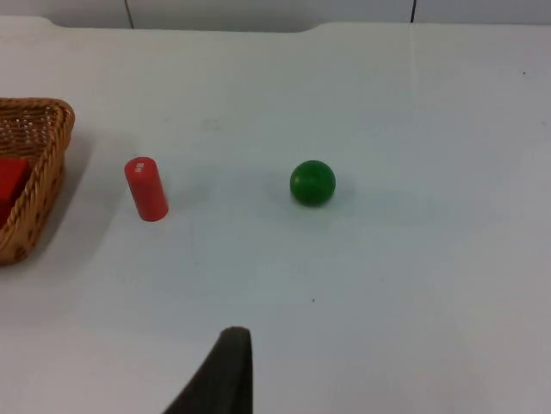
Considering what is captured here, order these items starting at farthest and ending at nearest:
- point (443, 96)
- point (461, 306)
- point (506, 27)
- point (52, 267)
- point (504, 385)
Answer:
point (506, 27) → point (443, 96) → point (52, 267) → point (461, 306) → point (504, 385)

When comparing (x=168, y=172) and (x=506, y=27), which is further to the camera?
(x=506, y=27)

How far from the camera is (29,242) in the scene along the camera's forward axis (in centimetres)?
48.1

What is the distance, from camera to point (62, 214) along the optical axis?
52.4 centimetres

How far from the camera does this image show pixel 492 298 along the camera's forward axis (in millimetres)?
442

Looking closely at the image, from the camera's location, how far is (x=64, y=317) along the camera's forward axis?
17.65 inches

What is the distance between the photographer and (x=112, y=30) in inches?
29.33

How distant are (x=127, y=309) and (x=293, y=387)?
0.16m

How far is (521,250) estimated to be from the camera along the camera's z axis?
1.550 feet

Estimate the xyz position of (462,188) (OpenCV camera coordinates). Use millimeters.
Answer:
(187, -33, 524)

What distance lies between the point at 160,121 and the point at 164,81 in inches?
3.06

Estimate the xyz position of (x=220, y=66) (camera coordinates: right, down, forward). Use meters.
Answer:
(-0.069, -0.200, 0.678)

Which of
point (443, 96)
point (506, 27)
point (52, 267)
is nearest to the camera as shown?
point (52, 267)

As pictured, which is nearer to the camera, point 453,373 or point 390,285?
point 453,373

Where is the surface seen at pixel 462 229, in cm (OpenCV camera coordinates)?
(17.5, 0.7, 49.1)

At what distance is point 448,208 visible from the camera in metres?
0.51

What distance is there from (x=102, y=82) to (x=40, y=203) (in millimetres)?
247

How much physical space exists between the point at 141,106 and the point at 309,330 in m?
0.36

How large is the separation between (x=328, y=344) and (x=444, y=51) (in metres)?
0.44

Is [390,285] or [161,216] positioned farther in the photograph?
[161,216]

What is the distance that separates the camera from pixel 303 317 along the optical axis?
437 mm

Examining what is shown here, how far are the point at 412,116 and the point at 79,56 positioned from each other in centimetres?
44.2

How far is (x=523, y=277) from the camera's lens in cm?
45.4
